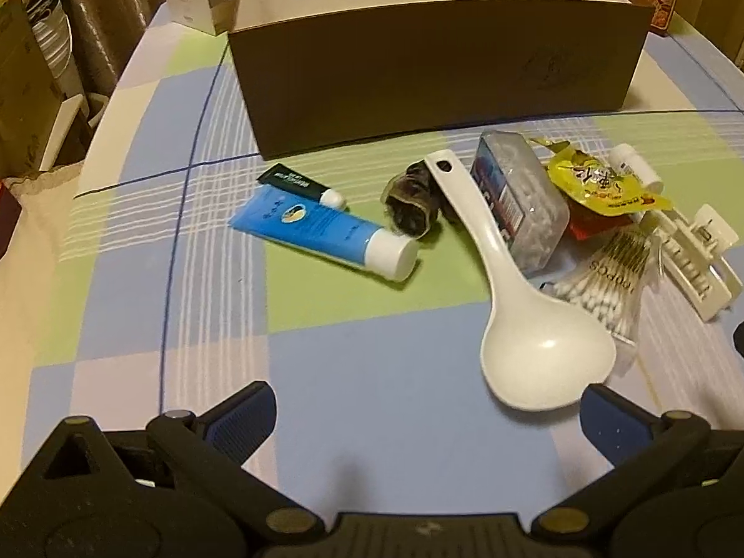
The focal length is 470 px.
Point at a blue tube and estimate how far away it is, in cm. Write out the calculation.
Location: (279, 215)
Edge pixels: (318, 253), (333, 209)
Apparent span = √((333 − 318)² + (253 − 209)²) = 46 px
True span ≈ 3.1 cm
Depth = focal length × true span / apparent span = 470 × 3.1 / 46 = 31.7 cm
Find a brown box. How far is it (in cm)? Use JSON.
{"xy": [393, 30], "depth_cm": 29.2}
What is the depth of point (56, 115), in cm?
96.0
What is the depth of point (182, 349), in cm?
26.0
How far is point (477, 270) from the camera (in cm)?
29.9
